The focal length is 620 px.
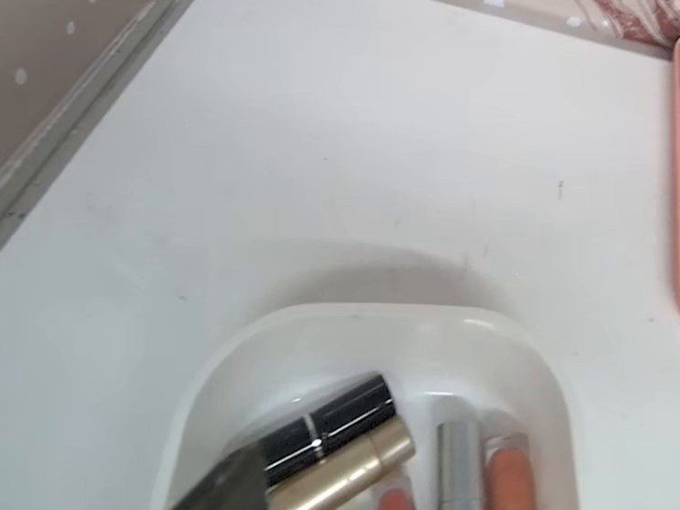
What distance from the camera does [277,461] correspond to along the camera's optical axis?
31.4 cm

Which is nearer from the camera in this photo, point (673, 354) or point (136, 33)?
point (673, 354)

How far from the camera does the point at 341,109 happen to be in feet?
1.428

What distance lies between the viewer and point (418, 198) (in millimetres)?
398

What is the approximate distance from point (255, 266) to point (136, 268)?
6.1 cm

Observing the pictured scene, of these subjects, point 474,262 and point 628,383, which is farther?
point 474,262

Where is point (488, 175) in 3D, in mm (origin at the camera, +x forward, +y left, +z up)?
(403, -97, 48)

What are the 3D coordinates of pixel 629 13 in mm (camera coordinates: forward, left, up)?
(476, -247, 194)

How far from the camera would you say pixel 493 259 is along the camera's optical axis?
14.72 inches

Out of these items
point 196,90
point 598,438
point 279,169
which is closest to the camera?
point 598,438

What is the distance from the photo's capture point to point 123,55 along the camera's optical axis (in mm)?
535

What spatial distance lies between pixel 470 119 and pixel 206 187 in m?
0.174

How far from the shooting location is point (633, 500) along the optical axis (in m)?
0.307

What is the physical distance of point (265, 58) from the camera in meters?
0.461

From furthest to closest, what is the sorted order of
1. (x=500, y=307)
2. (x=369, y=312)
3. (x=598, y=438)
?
(x=500, y=307), (x=598, y=438), (x=369, y=312)

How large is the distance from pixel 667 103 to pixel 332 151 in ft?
0.837

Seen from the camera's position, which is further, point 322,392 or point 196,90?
point 196,90

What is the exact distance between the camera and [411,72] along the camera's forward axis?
1.480ft

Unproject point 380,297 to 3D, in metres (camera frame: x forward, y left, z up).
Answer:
(0.369, -0.026, -0.021)

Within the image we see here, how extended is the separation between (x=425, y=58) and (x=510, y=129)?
8.7 cm

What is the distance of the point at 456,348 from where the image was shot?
0.305 metres

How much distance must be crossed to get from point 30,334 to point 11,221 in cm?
12.1

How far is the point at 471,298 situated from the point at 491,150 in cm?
10.5
